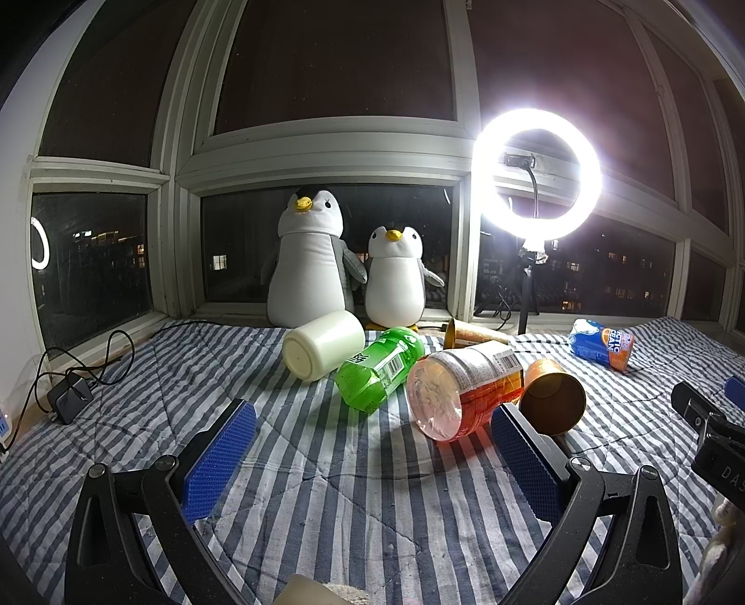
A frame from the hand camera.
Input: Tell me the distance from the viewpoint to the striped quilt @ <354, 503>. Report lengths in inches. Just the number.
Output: 7.1
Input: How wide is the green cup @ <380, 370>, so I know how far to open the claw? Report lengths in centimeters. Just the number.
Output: 5.6
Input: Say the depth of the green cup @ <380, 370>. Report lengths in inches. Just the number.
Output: 11.3
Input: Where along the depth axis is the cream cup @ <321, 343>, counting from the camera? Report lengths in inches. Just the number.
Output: 13.6
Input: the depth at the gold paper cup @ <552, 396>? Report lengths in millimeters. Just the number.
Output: 267
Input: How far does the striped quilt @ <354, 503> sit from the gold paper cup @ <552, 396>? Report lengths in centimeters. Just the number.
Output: 23.6
